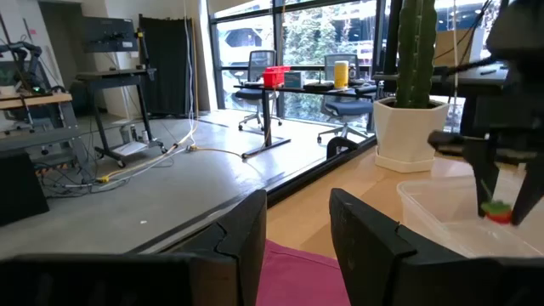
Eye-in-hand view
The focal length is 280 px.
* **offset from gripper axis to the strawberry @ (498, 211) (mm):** 229 right; 100 down
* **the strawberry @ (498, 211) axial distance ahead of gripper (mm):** 158
